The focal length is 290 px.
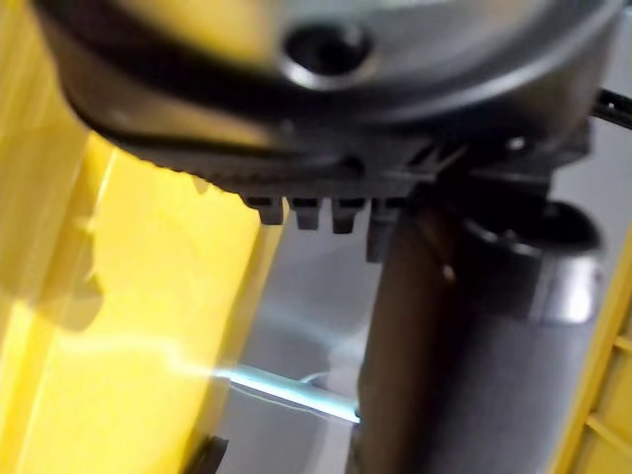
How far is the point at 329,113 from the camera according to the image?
4.8cm

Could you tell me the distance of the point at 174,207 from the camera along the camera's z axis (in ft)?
0.49

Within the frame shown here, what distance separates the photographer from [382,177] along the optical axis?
61 millimetres

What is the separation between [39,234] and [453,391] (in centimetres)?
11.6

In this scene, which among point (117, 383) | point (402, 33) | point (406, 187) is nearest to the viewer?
point (402, 33)

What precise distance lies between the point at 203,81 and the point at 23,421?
13.1 cm

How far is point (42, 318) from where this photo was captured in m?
0.09

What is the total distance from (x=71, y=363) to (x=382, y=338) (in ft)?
0.41

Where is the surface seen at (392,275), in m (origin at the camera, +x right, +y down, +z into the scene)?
(0.014, 0.005, 0.064)

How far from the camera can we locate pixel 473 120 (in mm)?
49

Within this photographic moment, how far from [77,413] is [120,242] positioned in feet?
0.26

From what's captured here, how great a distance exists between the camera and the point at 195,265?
0.20m

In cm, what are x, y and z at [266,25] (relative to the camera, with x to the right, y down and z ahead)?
(-0.8, -3.1, 4.0)

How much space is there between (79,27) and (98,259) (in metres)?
0.09

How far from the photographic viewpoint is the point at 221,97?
4.6cm

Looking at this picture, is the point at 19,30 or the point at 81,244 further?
the point at 81,244

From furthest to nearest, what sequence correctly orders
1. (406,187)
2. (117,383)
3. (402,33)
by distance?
(117,383)
(406,187)
(402,33)

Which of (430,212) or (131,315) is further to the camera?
(131,315)

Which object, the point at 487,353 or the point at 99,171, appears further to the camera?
the point at 99,171

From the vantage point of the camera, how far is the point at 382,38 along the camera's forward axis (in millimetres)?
42

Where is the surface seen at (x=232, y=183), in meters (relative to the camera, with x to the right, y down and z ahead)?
(-0.022, -0.016, 0.069)

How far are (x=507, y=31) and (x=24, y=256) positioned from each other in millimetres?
126

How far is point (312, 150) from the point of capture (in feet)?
0.17
